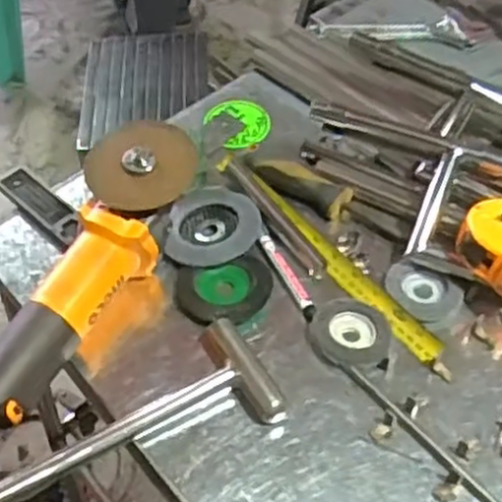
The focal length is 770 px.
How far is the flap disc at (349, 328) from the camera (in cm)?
63.0
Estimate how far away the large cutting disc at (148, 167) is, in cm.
65.9
